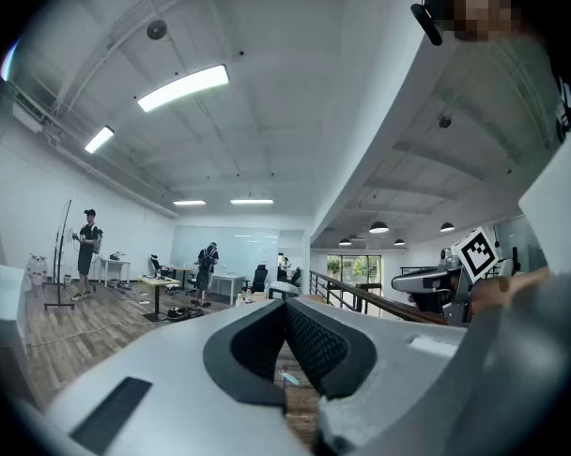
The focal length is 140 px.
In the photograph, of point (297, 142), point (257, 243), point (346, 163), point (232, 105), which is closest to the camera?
point (346, 163)

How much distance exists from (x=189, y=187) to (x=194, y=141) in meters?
2.214

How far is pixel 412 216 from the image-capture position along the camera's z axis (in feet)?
17.652

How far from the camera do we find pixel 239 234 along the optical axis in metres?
5.031

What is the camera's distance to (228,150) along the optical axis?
3.035 m

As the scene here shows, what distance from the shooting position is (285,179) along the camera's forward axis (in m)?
4.274

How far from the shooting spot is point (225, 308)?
320.2cm

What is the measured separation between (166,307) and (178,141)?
397.7 cm

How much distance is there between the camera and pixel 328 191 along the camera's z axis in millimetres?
2473

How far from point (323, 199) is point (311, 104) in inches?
73.34

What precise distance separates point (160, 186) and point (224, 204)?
102.31 inches

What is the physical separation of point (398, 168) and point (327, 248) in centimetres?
429.6

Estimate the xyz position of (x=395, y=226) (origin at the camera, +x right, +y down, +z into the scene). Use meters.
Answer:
(5.419, -0.061, 5.940)

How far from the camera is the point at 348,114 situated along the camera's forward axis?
1.311 m

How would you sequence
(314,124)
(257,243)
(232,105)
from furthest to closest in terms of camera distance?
(257,243)
(314,124)
(232,105)

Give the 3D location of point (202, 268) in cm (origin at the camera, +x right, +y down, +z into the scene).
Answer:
(-204.3, 101.0, 313.7)

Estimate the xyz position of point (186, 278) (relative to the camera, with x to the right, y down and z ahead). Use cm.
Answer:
(-363.4, 185.3, 444.2)

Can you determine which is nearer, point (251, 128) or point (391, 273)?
point (251, 128)

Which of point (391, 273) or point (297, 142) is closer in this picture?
point (297, 142)

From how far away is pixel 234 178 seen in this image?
4.347 m

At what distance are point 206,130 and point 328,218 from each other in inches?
129.21

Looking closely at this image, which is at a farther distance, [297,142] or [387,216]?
[387,216]

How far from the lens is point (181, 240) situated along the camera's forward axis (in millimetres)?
5090
